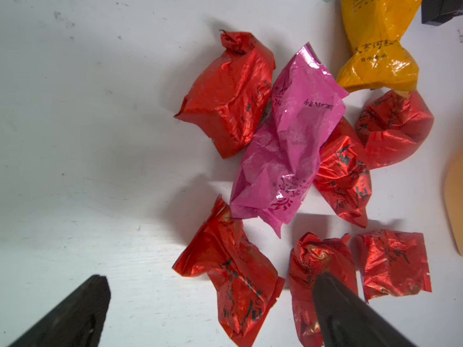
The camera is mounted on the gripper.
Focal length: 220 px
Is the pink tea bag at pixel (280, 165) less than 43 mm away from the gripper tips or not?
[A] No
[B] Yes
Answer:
A
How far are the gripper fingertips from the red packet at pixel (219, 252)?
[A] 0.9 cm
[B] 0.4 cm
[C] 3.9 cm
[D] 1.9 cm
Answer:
C
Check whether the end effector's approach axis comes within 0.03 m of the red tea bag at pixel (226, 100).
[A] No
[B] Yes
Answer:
A
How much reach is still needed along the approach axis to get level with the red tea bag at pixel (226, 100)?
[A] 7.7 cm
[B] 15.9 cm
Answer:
A
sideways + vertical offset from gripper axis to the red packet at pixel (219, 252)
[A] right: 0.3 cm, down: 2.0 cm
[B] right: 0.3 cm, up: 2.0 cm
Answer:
A
